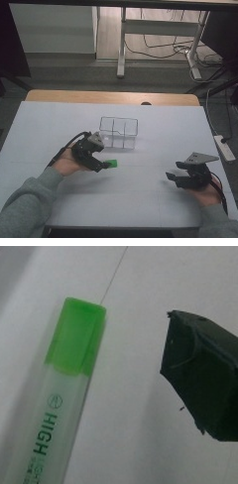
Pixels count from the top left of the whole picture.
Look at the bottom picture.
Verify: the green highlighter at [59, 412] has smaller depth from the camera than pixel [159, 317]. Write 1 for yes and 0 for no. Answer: 1
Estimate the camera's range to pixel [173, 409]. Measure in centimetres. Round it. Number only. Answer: 16
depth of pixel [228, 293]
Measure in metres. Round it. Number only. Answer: 0.18
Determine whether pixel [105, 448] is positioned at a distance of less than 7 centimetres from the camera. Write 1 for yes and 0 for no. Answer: 0
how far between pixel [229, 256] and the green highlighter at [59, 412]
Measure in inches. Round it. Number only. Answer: 6
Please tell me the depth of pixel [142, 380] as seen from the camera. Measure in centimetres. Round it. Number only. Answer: 16
